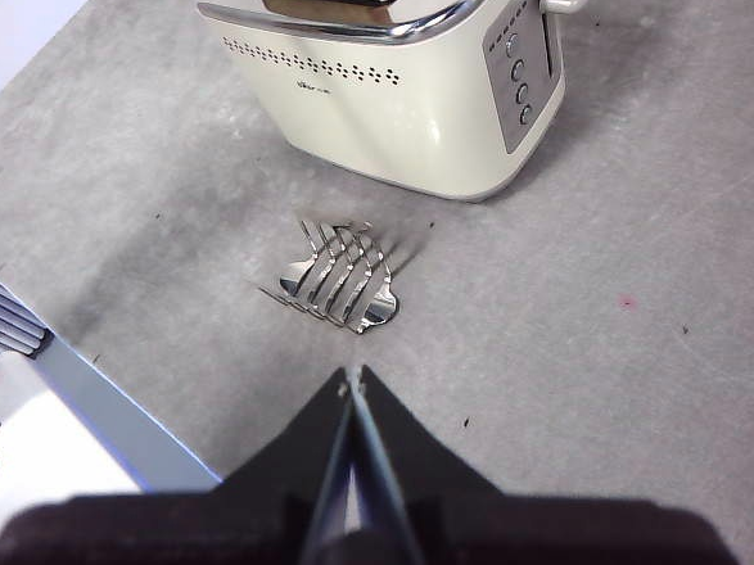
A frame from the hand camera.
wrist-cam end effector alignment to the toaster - 43mm right / 50mm up
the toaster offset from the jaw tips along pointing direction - 265mm
